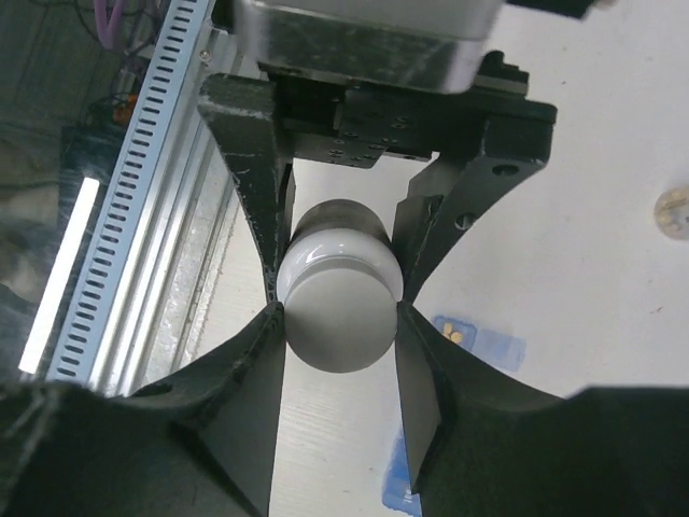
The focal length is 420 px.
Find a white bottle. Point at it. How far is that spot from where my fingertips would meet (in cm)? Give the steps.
Where the fingertips would meet: at (342, 311), depth ≈ 14.9 cm
White bottle: at (338, 275), depth ≈ 13.6 cm
Ahead = object depth − fingertip depth = 13.6 − 14.9 = -1.3 cm
Right of the fingertips ≈ -0.1 cm
Down from the fingertips ≈ -1.3 cm
Straight-line distance = √(ahead² + right² + down²) = √((-1.3)² + (-0.1)² + (-1.3)²) = 1.8 cm
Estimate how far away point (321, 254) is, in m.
0.156
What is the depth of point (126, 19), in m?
0.415
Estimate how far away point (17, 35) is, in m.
0.420
